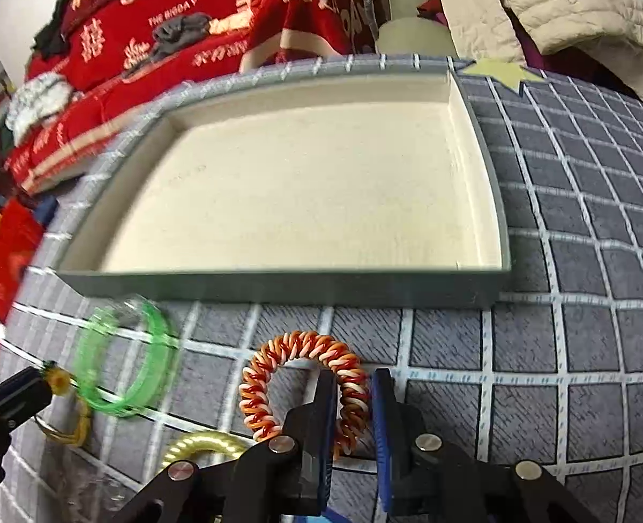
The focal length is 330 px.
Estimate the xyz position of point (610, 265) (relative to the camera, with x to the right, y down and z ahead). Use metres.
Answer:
(0.172, -0.004, 0.142)

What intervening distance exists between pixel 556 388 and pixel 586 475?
0.154ft

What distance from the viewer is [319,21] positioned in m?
0.696

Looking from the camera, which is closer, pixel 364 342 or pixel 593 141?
pixel 364 342

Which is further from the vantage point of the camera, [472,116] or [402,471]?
[472,116]

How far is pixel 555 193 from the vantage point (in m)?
0.182

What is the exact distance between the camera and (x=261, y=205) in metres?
0.218

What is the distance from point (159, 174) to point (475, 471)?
1.058ft

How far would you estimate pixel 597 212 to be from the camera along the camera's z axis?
0.164 meters

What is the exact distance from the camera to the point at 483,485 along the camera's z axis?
55 mm

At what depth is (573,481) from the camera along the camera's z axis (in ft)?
0.286

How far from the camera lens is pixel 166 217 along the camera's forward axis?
237 mm

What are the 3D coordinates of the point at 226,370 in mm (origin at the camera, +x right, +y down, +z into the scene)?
(-49, 54, 156)

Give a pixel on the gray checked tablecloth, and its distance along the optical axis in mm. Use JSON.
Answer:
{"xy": [628, 361], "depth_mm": 109}

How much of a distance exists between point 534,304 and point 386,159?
0.455 feet

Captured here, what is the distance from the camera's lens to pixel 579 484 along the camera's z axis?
0.085 m

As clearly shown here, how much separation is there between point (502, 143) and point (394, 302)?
0.168m

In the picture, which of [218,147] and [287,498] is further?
[218,147]
